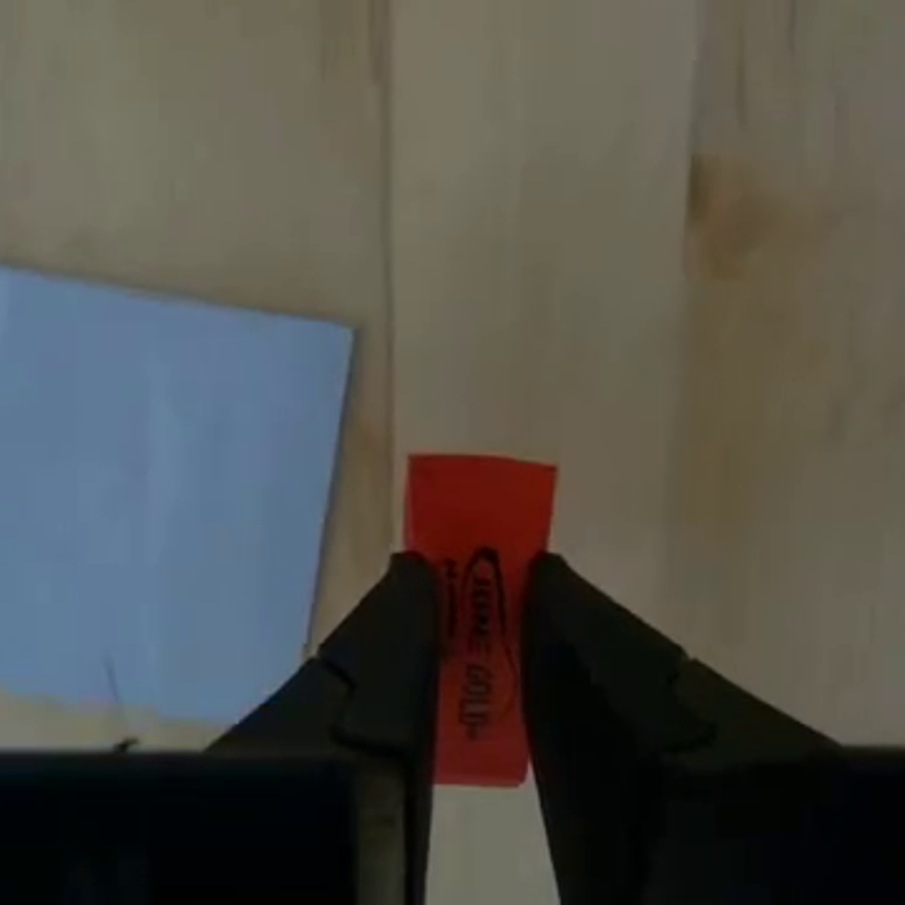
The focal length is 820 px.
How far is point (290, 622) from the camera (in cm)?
15.7
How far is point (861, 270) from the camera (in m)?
0.14
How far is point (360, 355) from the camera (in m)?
0.15
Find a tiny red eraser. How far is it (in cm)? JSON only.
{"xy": [478, 544], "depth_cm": 10.1}
